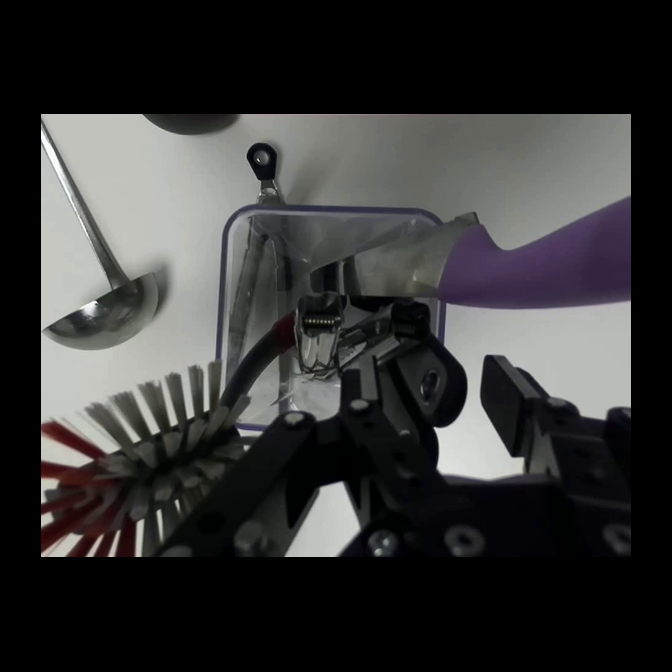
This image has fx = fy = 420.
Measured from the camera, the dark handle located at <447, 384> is 15 cm away.
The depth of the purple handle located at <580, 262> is 11 cm.
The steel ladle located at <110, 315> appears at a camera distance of 32 cm.
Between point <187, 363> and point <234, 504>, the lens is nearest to point <234, 504>.
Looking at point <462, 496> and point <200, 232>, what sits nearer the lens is point <462, 496>.
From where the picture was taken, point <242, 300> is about 37 cm away.
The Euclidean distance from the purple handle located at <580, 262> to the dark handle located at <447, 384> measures 6 cm.
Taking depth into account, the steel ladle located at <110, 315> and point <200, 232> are 10 cm apart.
